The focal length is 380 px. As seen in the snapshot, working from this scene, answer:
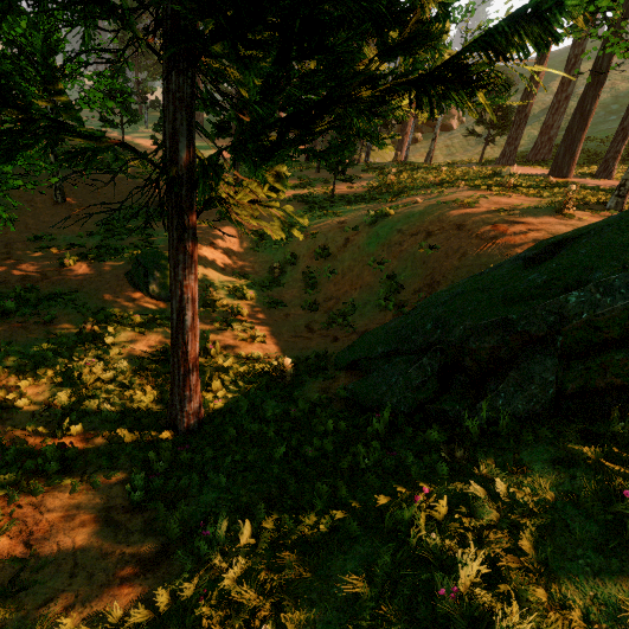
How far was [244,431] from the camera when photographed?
22.7 ft

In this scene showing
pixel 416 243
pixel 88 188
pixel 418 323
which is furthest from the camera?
pixel 88 188

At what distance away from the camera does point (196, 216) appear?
5.55 meters

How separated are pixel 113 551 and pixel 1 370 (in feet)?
15.9

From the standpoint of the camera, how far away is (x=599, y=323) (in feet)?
13.7

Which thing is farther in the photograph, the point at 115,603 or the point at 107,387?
the point at 107,387

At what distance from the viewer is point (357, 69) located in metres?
4.34

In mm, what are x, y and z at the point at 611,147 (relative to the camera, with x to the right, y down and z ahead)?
(14600, -8167, 18947)

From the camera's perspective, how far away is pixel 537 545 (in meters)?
3.41

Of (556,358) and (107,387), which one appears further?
(107,387)

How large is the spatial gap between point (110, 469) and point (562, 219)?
38.2 feet

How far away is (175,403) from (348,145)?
5.04 meters

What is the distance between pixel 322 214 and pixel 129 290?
8.91 meters

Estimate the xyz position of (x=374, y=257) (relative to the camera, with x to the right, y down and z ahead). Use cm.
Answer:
(189, -176, 1194)

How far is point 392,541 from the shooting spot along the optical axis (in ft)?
12.5

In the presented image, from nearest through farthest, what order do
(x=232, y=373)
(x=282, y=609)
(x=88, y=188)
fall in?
(x=282, y=609), (x=232, y=373), (x=88, y=188)

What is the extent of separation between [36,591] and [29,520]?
1.19 m

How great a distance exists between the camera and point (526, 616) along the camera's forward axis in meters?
2.92

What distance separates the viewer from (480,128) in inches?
1820

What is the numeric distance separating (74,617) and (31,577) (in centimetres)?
91

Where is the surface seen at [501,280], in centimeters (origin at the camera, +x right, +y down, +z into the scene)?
(293, -53, 596)

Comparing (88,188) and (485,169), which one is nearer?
(88,188)

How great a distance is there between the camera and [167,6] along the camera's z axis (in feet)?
14.9
